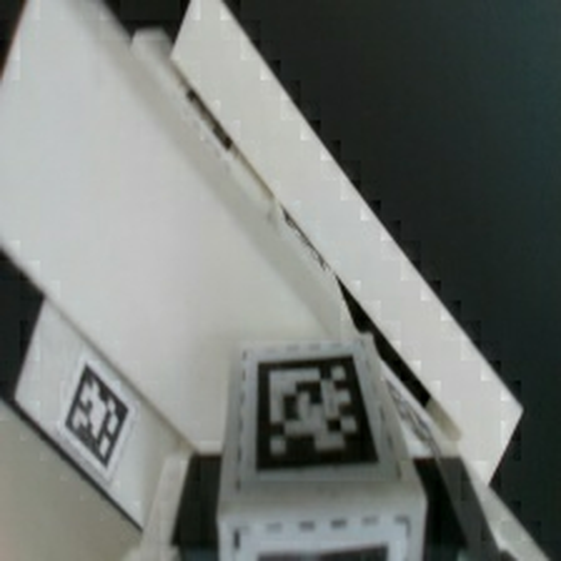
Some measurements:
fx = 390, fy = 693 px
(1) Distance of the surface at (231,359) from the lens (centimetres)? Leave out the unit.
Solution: 8.8
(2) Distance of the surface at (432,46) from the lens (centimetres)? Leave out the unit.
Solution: 17.8
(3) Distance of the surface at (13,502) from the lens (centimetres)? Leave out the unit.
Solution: 10.9
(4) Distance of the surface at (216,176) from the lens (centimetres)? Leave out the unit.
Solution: 9.4
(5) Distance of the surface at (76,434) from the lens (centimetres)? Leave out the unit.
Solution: 16.8
